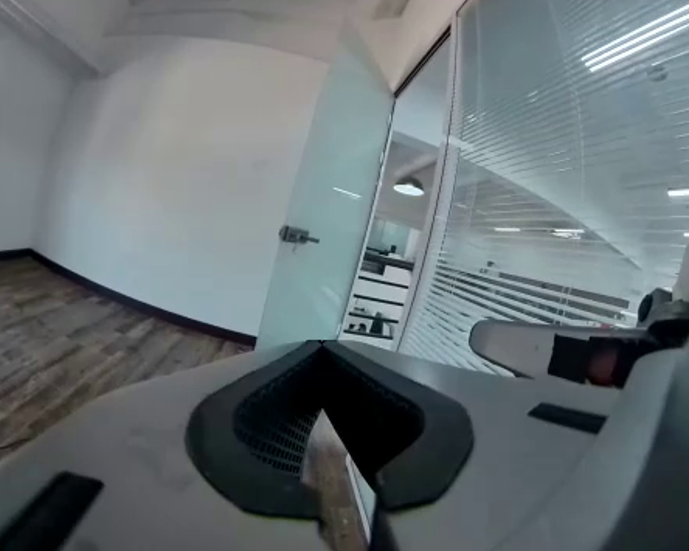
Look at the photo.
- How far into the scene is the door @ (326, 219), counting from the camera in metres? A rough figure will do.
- 1.2 m.
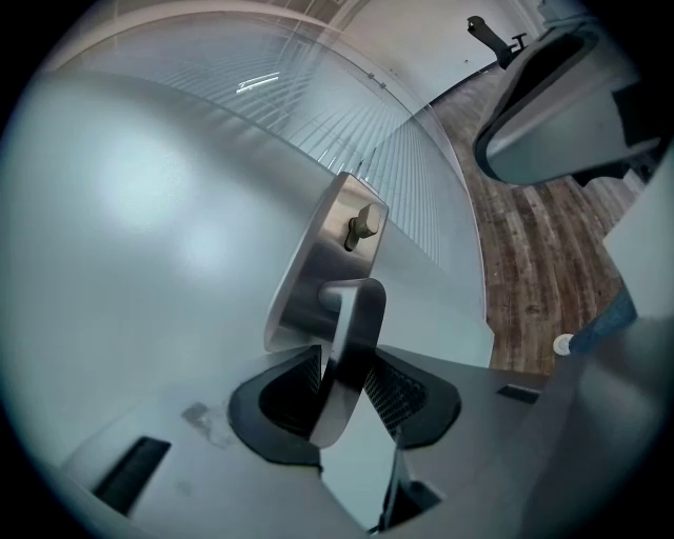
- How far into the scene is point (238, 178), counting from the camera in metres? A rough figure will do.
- 0.2 m.
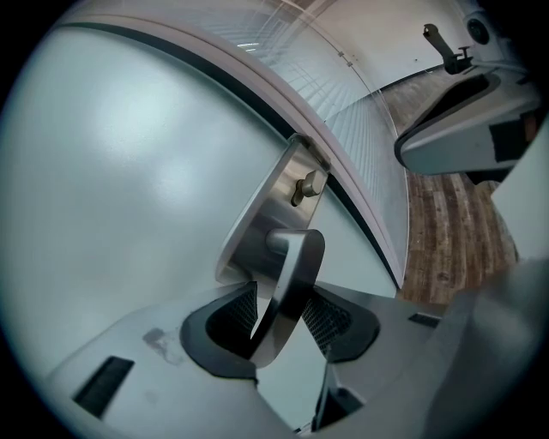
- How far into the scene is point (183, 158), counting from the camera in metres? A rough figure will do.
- 0.1 m.
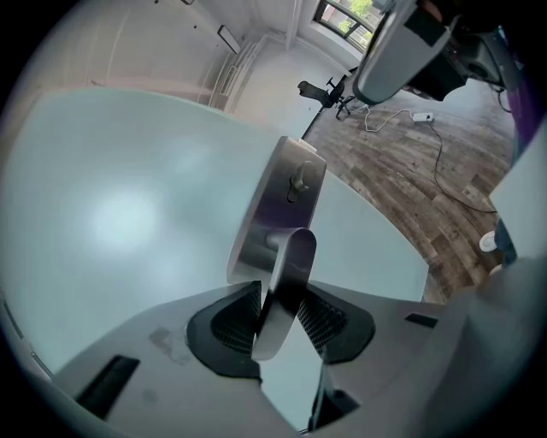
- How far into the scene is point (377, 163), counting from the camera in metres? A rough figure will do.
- 1.1 m.
